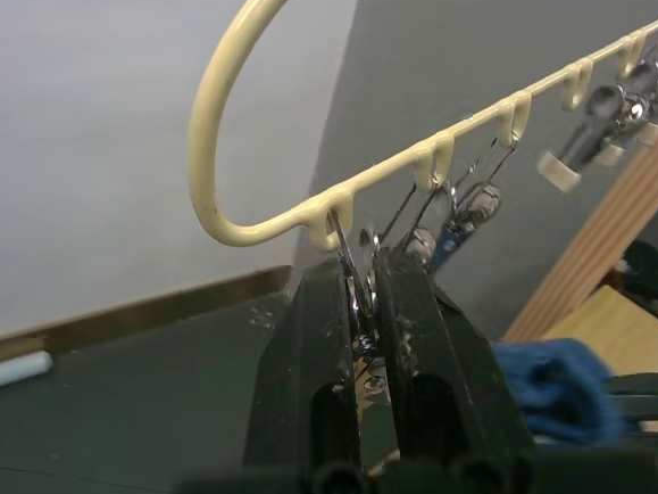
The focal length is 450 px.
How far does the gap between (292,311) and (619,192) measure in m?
0.477

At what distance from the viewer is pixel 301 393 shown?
0.064 m

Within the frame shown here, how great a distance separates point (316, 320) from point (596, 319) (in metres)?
0.530

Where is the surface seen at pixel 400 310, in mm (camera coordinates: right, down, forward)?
(12, 11, 77)

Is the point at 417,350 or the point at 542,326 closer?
the point at 417,350

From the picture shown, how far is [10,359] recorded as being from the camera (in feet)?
2.979

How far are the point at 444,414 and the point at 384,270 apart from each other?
1.24 inches

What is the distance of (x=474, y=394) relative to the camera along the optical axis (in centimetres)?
6.4

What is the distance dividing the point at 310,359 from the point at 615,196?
1.605 ft

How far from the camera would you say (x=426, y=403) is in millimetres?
66

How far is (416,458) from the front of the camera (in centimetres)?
6.7

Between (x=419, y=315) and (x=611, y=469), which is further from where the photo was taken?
(x=419, y=315)

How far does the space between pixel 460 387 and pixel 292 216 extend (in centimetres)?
5.3

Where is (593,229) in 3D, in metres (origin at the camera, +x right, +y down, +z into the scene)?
(0.285, -0.019, 0.475)

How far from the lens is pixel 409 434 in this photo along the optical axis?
0.222 feet

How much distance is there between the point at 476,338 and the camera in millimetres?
74

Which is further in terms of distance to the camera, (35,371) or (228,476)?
(35,371)

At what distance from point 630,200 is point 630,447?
0.467 meters

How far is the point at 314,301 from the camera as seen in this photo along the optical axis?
0.083m

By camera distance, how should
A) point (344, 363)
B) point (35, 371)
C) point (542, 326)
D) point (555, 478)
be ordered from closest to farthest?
point (555, 478) → point (344, 363) → point (542, 326) → point (35, 371)

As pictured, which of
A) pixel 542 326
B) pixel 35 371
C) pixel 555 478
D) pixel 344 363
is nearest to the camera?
pixel 555 478

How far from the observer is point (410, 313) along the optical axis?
76 millimetres

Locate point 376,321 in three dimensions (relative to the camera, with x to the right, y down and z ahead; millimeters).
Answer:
(10, 15, 90)
